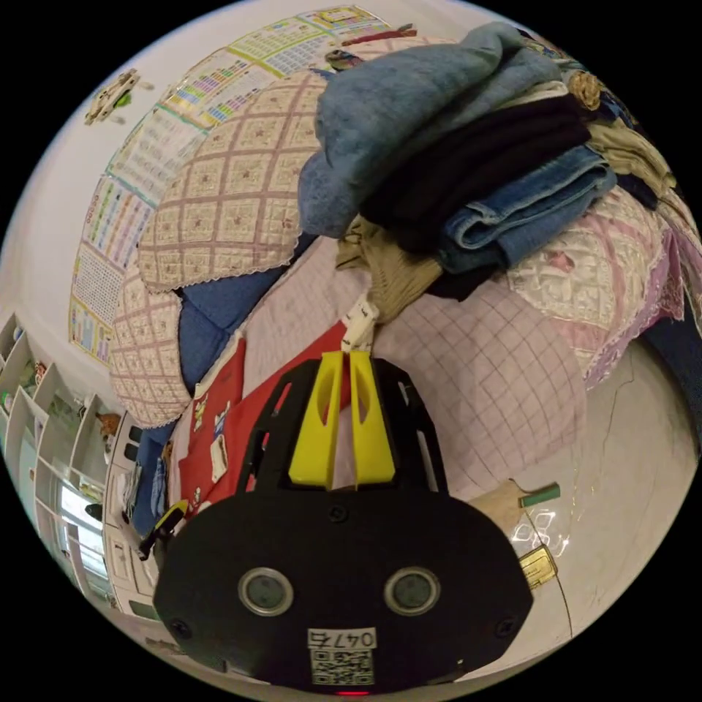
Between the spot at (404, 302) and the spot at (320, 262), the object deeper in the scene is the spot at (320, 262).
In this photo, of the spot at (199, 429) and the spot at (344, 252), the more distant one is the spot at (199, 429).
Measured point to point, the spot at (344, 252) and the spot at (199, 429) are 22 in apart.
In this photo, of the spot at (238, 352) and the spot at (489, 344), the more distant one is the spot at (238, 352).
